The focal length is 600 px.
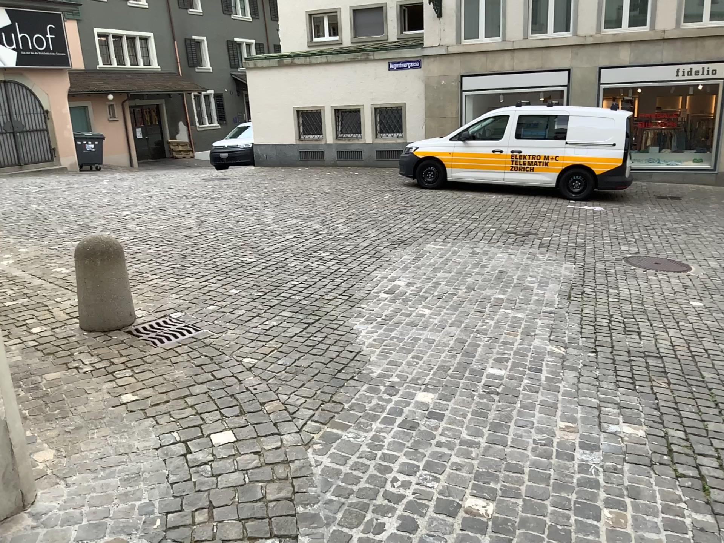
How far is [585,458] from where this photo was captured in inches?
113

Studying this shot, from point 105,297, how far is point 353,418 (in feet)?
7.52

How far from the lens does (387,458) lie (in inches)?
111

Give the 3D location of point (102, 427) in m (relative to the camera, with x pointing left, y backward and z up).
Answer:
(1.28, -3.05, -0.79)

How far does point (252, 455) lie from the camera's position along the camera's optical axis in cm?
281

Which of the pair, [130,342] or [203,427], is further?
[130,342]

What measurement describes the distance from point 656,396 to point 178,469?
2754 mm

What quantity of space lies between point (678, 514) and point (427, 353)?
6.16 feet

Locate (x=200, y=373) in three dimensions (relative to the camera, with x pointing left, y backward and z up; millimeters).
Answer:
(947, -3678, -620)

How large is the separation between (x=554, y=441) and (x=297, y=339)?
192 cm

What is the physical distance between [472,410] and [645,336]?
6.81 feet

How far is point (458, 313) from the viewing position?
496 centimetres

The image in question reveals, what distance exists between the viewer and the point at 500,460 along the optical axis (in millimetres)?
2832

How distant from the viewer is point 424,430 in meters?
3.09

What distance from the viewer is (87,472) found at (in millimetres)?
2643

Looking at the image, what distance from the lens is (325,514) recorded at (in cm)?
241

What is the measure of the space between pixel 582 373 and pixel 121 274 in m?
3.32

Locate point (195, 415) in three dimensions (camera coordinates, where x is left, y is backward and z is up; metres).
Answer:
(0.85, -3.17, -0.76)

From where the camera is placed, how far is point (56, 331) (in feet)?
14.3
